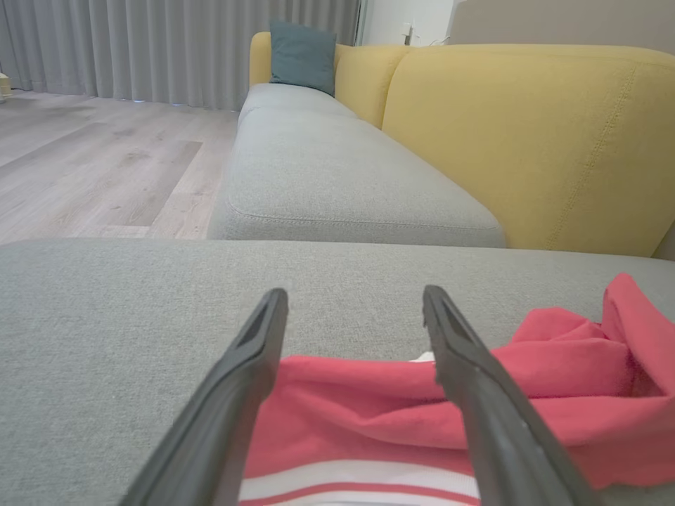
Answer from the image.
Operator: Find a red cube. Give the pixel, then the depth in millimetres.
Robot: I can't tell, because I don't see any red cube.
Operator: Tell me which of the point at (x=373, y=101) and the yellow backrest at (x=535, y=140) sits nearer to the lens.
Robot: The yellow backrest at (x=535, y=140).
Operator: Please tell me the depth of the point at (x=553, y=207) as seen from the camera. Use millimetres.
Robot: Around 623mm.
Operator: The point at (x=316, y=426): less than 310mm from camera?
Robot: Yes.
